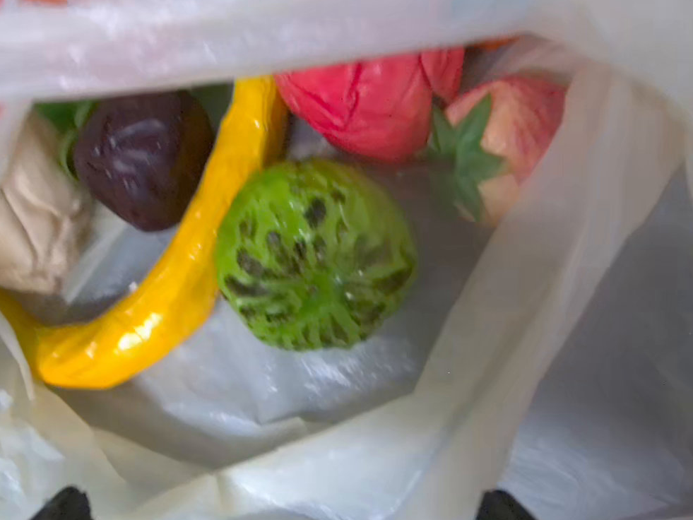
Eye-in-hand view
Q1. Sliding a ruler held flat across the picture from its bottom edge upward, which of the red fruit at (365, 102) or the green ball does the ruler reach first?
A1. the green ball

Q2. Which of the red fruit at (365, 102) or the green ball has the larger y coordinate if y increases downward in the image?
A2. the green ball

